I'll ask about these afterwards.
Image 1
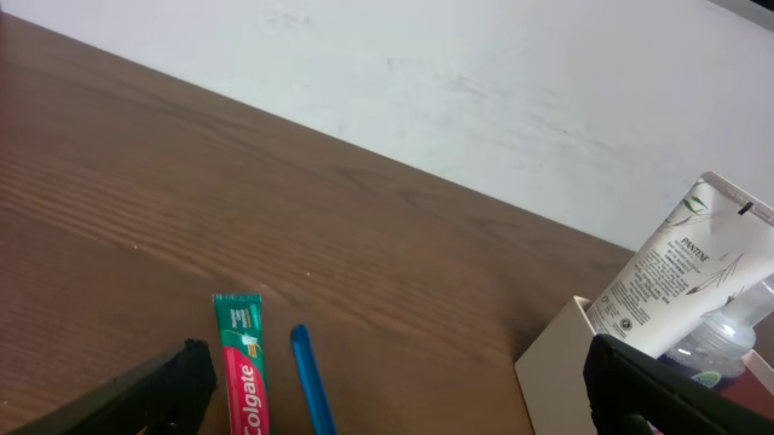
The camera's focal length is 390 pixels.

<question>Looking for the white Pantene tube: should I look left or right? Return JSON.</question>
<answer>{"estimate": "right"}</answer>
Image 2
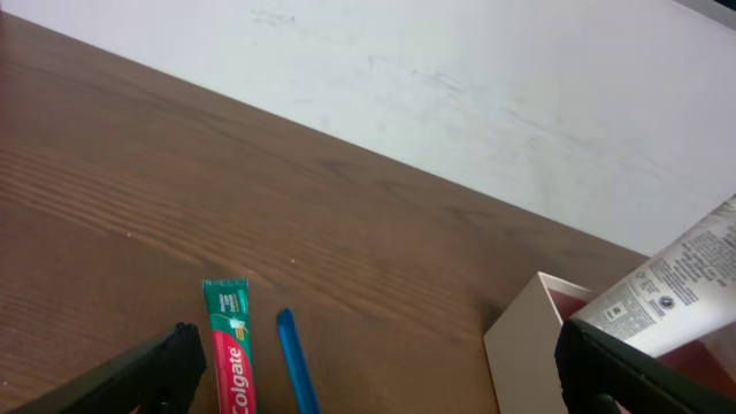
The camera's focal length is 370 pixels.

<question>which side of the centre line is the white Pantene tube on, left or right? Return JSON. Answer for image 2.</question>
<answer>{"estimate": "right"}</answer>
